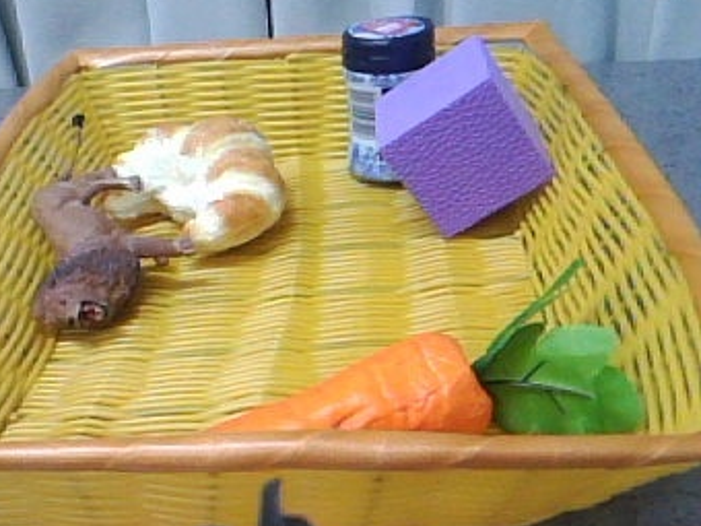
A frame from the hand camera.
Which is at a greater distance from the camera, the spot at (256, 225) or the spot at (248, 116)? -> Measured from the camera, the farther of the spot at (256, 225) and the spot at (248, 116) is the spot at (248, 116).
What distance separates the spot at (258, 440) from the camera? -> The camera depth at the spot at (258, 440) is 26.5 centimetres.
Range to the spot at (627, 417)? -> In camera coordinates, the spot at (627, 417) has a depth of 32.6 centimetres.
Compute the depth of the spot at (79, 467) in camera coordinates. -> The distance between the lens and the spot at (79, 467) is 26.2 centimetres.
What depth does the camera see the spot at (681, 349) at? -> From the lens, the spot at (681, 349) is about 32.7 centimetres away.
Depth to the spot at (155, 405), please. -> The range from the camera to the spot at (155, 405) is 39.0 centimetres.
Kindly provide the distance between the spot at (256, 225) and the spot at (627, 417). -> Taking depth into account, the spot at (256, 225) and the spot at (627, 417) are 22.0 centimetres apart.
